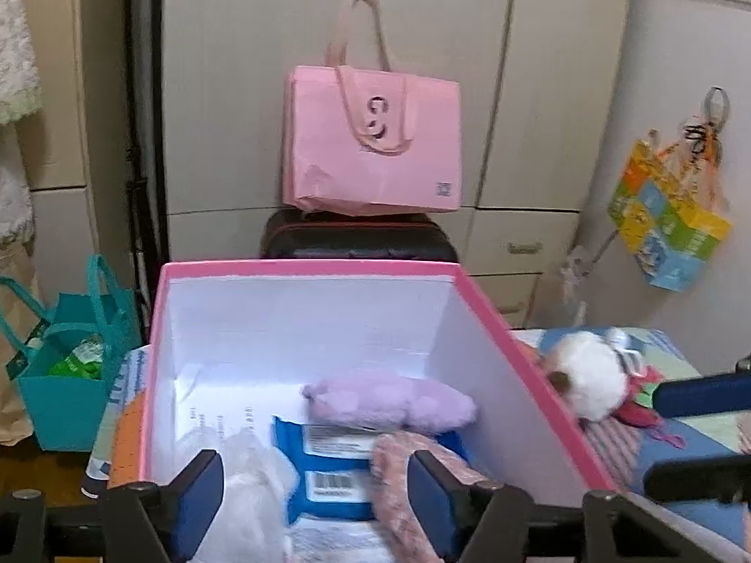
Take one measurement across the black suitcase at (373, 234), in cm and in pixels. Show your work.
True size: about 35.0 cm
Edge pixels: (263, 232), (446, 236)
Apparent size = sqrt((446 - 263)^2 + (236 - 232)^2) = 183 px
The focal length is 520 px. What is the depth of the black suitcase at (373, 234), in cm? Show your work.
Distance from the camera = focal length * true size / apparent size = 520 * 35.0 / 183 = 99.5 cm
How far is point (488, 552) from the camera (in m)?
0.075
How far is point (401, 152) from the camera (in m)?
0.892
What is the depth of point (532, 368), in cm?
27.3
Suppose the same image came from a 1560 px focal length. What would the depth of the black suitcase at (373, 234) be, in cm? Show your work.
Distance from the camera = focal length * true size / apparent size = 1560 * 35.0 / 183 = 298.4 cm
